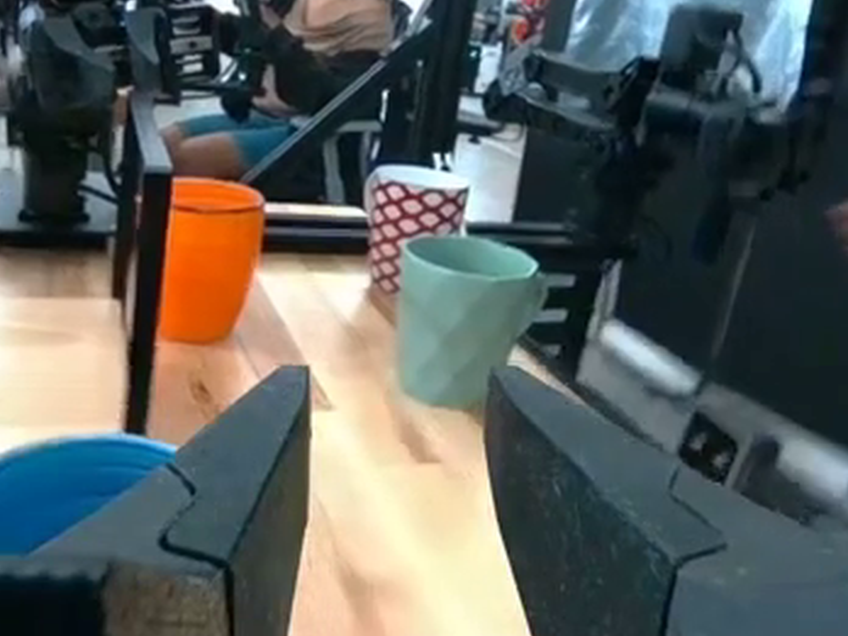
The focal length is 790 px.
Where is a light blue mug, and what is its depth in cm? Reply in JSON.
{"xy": [473, 286], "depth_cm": 49.1}
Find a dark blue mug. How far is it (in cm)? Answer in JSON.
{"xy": [30, 493], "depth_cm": 24.9}
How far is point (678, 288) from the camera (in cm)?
217.9
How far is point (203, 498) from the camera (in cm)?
6.8
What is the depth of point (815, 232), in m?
1.807
